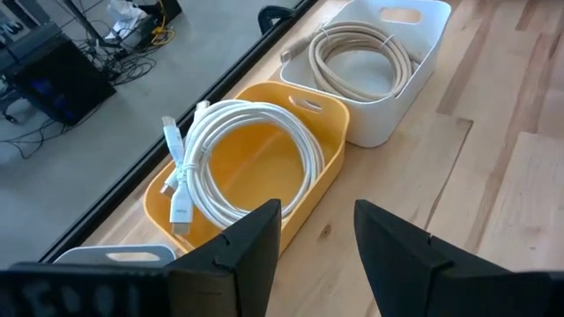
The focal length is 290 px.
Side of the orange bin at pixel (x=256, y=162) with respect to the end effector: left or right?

Left

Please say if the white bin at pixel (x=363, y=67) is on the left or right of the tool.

Right

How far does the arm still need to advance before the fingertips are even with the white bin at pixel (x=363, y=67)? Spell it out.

Three hundred fifty-four millimetres

